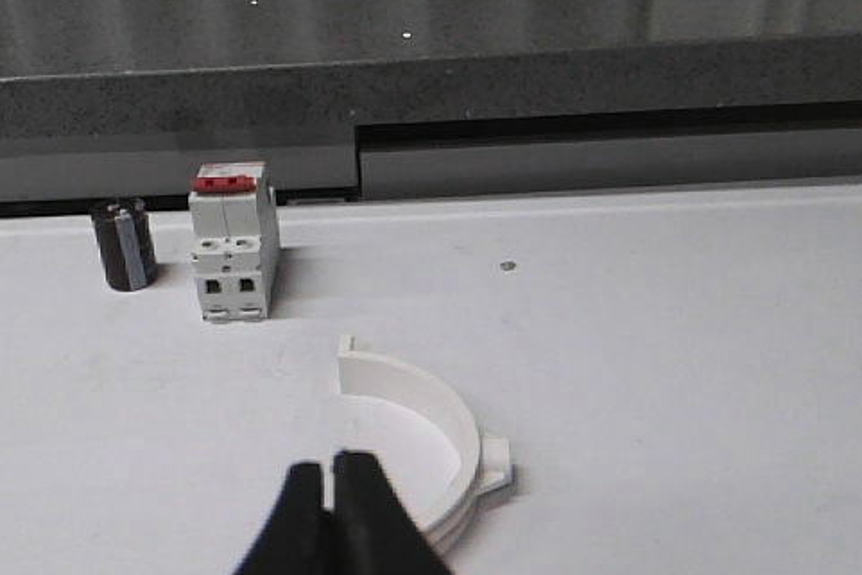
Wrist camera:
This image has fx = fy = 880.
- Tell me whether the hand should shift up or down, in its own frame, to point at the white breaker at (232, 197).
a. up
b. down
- b. down
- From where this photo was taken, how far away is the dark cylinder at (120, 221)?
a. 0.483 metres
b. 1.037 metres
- a. 0.483 metres
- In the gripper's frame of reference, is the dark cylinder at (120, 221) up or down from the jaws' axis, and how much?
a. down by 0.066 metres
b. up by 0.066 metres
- a. down by 0.066 metres
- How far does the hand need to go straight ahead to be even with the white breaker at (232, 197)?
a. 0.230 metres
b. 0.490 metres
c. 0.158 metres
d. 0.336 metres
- d. 0.336 metres
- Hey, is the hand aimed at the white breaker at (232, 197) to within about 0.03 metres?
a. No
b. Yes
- a. No
